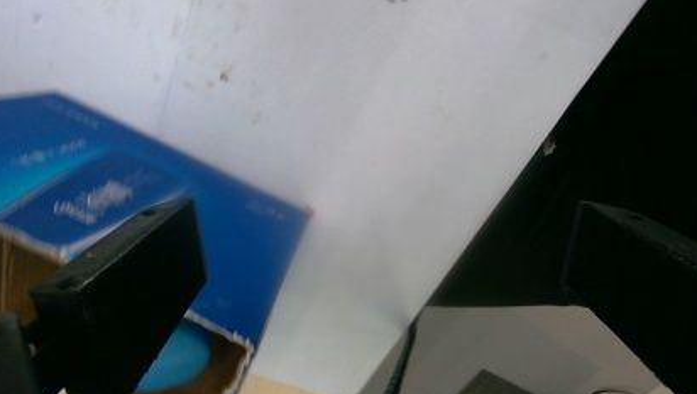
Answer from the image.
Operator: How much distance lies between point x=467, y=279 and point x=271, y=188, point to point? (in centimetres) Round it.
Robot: Best guess: 27 cm.
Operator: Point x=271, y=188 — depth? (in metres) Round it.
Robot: Somewhere near 0.33 m.
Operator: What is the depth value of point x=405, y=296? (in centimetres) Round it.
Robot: Close to 37 cm.
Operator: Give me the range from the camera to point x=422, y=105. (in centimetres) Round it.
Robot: Point x=422, y=105 sits about 30 cm away.
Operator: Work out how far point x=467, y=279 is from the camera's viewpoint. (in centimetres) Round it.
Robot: I'd say 45 cm.
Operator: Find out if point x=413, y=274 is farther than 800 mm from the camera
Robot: no
